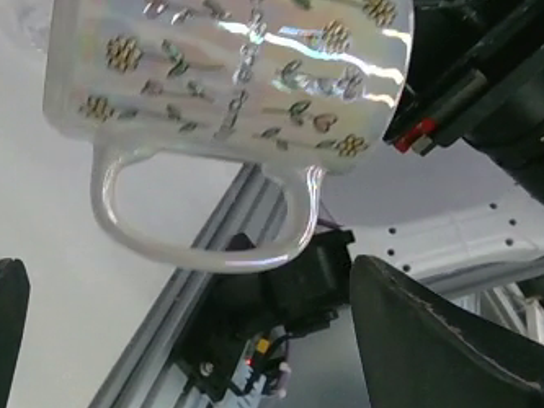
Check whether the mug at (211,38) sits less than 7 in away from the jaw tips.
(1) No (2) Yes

2

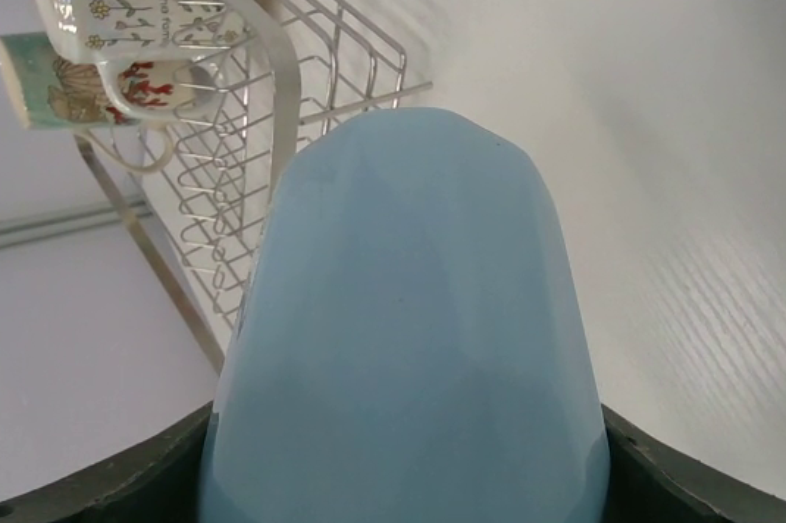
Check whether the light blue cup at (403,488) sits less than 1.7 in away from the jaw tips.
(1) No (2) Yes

1

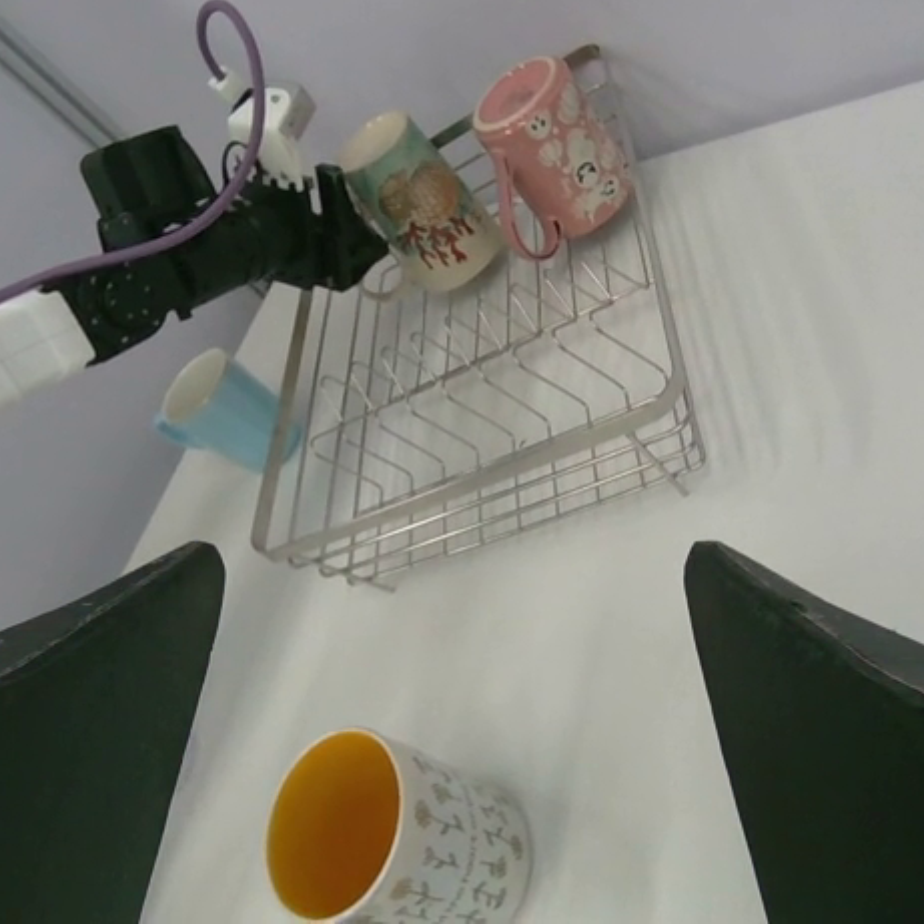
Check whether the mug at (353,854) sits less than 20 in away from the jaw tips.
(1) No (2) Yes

2

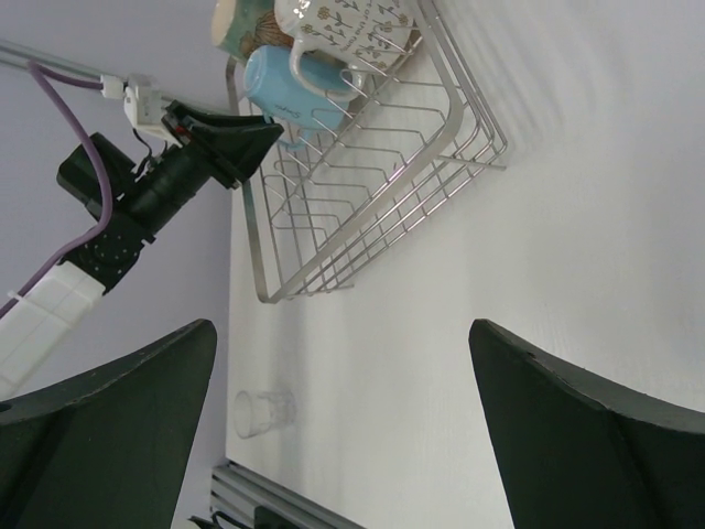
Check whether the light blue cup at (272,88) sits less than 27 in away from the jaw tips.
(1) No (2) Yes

2

